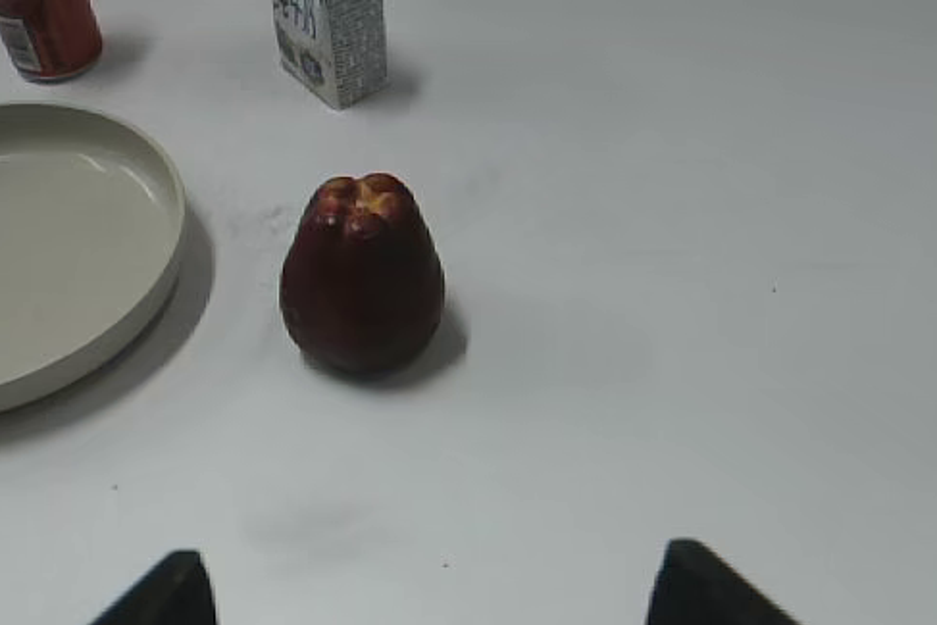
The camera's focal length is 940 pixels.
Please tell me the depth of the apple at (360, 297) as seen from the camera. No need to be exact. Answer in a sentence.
The camera is separated from the apple at (360, 297) by 37 centimeters.
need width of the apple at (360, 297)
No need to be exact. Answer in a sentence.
The apple at (360, 297) is approximately 7 centimeters in width.
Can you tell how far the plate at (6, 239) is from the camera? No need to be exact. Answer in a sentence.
From the lens, the plate at (6, 239) is about 48 centimeters away.
